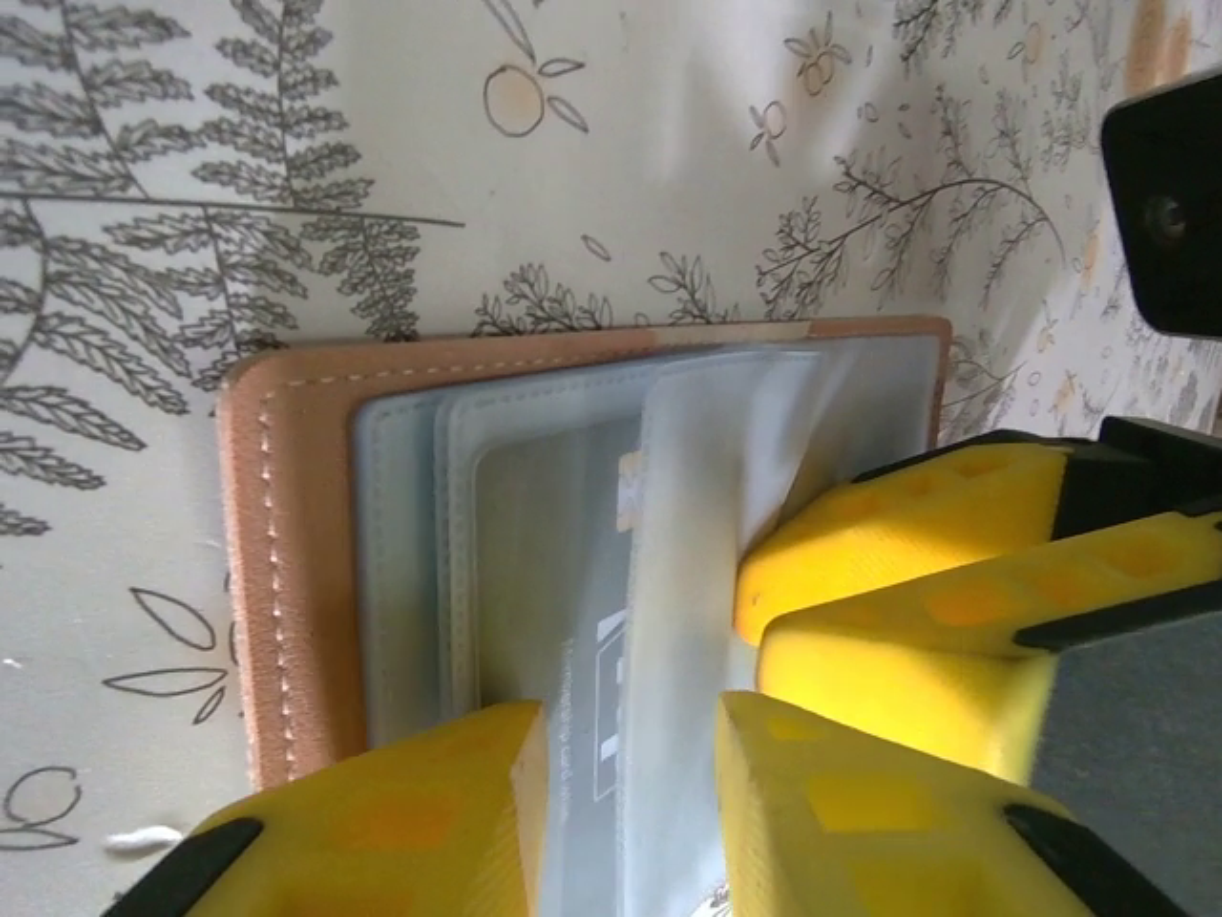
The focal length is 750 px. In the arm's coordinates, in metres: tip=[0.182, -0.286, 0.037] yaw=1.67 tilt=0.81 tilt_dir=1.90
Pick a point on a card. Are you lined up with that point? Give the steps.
Card: pixel (564, 612)
Spot straight below the gripper: (545, 680)
Offset right in the image ≈ 0.004 m
Offset up in the image ≈ 0.009 m
Image right, in the arm's axes = (cos(yaw), sin(yaw)) = (cos(1.67), sin(1.67)) = (-0.099, 0.995)
Image up, in the arm's axes = (-sin(yaw), cos(yaw)) = (-0.995, -0.099)
Move = offset right × image right + offset up × image up = 0.004 × (-0.099, 0.995) + 0.009 × (-0.995, -0.099) = (-0.009, 0.003) m
Target = tip + move = (0.182, -0.286) + (-0.009, 0.003) = (0.173, -0.283) m
Distance to move = √((-0.009)² + 0.003²) = 0.009 m
Lined up (within 0.02 m)? 0.009 < 0.02, so yes
